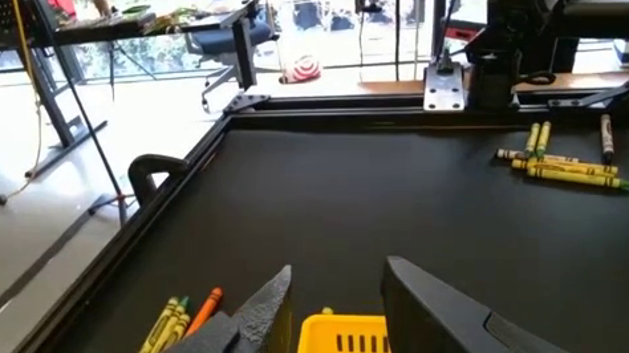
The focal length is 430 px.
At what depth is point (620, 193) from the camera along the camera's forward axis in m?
0.426

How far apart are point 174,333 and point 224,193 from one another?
0.204 metres

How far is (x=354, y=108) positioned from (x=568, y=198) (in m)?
0.312

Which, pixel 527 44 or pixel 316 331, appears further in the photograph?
pixel 527 44

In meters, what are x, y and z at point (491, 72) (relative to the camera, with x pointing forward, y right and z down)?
(0.552, 0.217, -0.127)

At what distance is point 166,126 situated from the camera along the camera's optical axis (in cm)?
279.9

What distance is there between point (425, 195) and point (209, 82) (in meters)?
3.035

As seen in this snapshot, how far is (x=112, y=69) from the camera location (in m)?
3.426

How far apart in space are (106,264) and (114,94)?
3.431 m

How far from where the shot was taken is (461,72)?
26.72 inches

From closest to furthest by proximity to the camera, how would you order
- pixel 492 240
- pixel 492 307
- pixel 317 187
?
pixel 492 307
pixel 492 240
pixel 317 187

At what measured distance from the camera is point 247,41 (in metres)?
2.177

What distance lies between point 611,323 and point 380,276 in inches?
6.48

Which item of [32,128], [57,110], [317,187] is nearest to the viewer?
[317,187]

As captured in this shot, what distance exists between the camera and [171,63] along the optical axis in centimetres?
340.8

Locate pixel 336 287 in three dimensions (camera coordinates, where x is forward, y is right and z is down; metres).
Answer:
(0.358, 0.018, 0.094)

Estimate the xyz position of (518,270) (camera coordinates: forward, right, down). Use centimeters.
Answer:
(35.6, 16.6, 7.7)

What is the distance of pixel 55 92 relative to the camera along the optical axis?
258.2 cm

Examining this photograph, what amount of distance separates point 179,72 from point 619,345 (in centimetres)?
353.8

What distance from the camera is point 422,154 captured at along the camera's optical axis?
52.5cm

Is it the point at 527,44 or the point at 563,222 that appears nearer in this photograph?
the point at 563,222

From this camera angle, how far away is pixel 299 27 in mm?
3265
